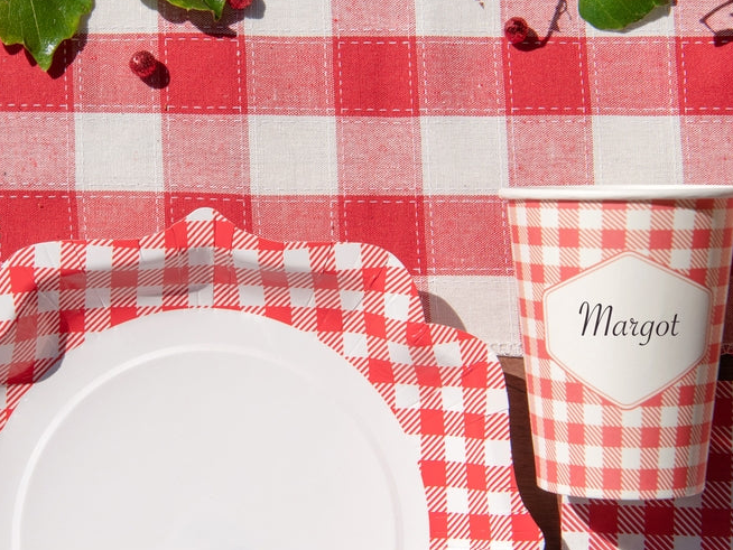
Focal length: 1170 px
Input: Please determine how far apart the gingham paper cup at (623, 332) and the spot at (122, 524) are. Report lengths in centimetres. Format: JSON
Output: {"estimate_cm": 17.9}
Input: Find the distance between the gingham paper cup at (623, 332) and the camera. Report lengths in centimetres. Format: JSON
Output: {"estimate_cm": 35.4}
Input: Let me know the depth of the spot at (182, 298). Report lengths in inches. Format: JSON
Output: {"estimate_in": 15.8}
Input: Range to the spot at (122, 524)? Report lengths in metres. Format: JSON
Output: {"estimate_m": 0.400}
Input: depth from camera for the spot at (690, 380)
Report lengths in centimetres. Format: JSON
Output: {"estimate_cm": 35.9}
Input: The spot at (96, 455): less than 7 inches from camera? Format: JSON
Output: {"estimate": false}
